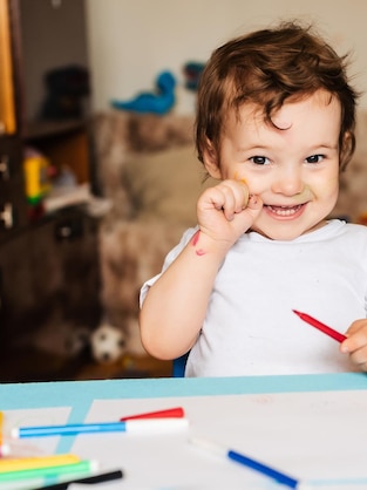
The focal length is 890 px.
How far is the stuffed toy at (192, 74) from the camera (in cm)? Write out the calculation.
Edges: (193, 61), (193, 91)
Actual span parallel to the image plane ≈ 12.1 cm
Apparent span = 91 − 61 = 30 px
Distance from the camera = focal length × actual span / apparent span = 890 × 12.1 / 30 = 359.0 cm
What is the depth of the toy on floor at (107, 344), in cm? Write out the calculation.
Edges: (105, 322), (105, 362)
Actual span parallel to the image plane ≈ 13.2 cm
Apparent span = 362 − 322 = 40 px
Distance from the camera = focal length × actual span / apparent span = 890 × 13.2 / 40 = 293.7 cm
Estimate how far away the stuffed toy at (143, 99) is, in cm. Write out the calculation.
Edges: (114, 108), (173, 74)
Actual span parallel to the image plane ≈ 26.5 cm
Apparent span = √((173 − 114)² + (108 − 74)²) = 68 px
Distance from the camera = focal length × actual span / apparent span = 890 × 26.5 / 68 = 346.8 cm
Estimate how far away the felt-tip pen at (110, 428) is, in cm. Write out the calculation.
Edges: (12, 432), (188, 425)
Actual span parallel to the image plane ≈ 13.6 cm
Apparent span = √((188 − 12)² + (432 − 425)²) = 176 px
Distance from the camera = focal length × actual span / apparent span = 890 × 13.6 / 176 = 68.8 cm
